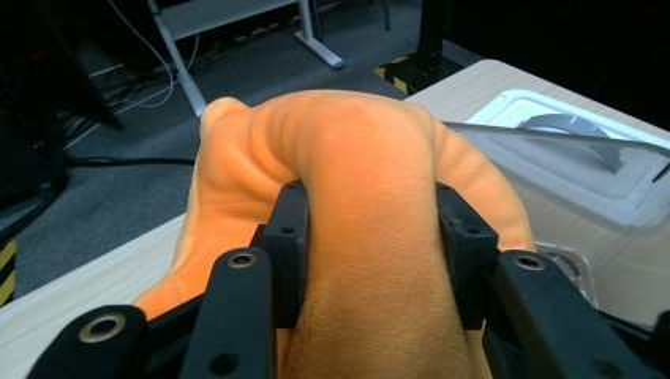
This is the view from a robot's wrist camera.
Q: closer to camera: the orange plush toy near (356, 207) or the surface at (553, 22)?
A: The orange plush toy near (356, 207).
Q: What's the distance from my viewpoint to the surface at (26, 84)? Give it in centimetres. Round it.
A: Approximately 157 centimetres.
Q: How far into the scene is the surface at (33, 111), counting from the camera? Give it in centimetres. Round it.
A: Approximately 155 centimetres.
